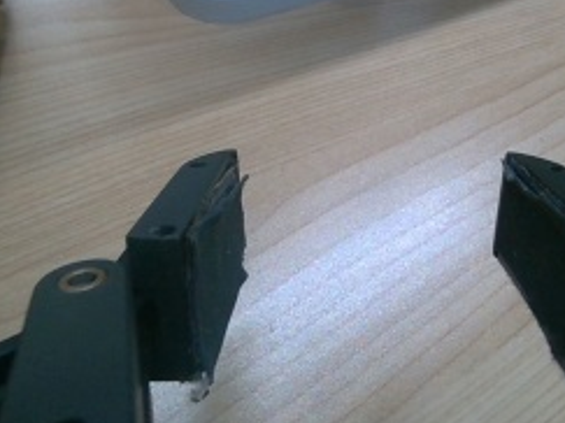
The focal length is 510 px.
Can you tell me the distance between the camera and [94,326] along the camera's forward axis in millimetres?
68

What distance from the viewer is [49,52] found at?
0.627 ft

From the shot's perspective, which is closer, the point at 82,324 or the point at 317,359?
the point at 82,324

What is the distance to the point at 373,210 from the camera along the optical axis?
6.61 inches

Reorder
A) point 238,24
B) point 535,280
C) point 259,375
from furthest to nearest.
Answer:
point 238,24, point 259,375, point 535,280

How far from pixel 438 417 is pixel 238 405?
0.178 ft

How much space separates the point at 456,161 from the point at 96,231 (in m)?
0.125

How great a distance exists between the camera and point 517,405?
0.454ft

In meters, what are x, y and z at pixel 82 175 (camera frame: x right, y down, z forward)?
(-0.062, -0.011, 0.166)

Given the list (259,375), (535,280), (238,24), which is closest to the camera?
(535,280)

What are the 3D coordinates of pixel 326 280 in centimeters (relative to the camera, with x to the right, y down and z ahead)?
(1.4, 2.1, 15.4)

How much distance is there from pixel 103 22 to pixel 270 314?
0.439 feet

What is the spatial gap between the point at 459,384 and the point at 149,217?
0.340 feet

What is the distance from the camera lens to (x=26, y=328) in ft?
0.223

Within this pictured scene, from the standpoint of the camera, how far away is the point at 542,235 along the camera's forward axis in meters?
0.087

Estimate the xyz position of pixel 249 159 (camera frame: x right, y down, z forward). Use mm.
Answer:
(-10, -18, 174)

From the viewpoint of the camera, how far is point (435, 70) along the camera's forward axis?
0.674ft

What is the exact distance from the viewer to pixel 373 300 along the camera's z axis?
15.2 cm

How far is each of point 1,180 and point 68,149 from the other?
0.021m

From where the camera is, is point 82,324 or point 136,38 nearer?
point 82,324

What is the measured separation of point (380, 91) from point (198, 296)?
0.140 meters

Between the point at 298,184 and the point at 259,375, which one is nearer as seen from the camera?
the point at 259,375

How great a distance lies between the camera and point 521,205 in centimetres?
9.5
